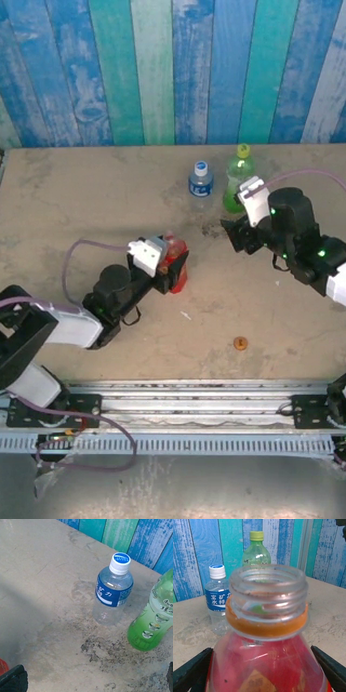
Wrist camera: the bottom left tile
The arm's lateral step to align the jaws with the green bottle seen at (166, 608) is 3.7 inches right.
Only counting the approach direction, the green bottle seen at (166, 608) is forward of the fingertip plane by 5.8 inches.
